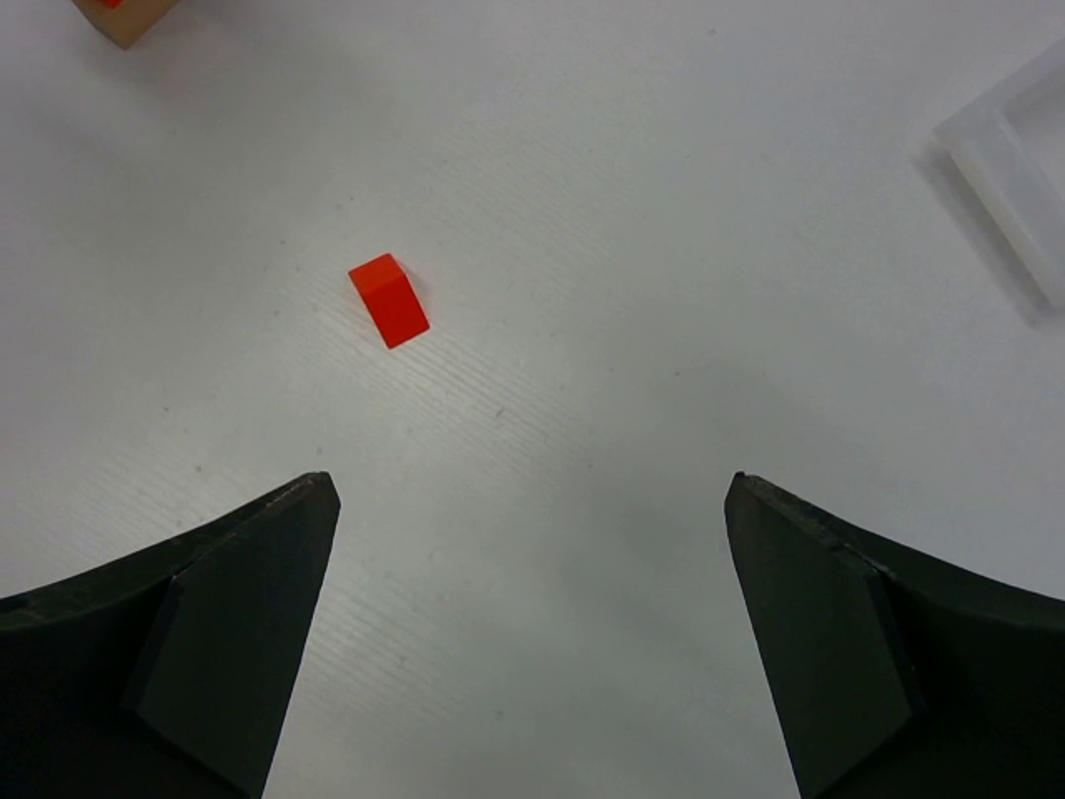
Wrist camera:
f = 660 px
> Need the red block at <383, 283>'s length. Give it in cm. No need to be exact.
4
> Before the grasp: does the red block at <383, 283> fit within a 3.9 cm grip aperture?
Yes
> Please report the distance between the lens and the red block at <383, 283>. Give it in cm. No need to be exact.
33
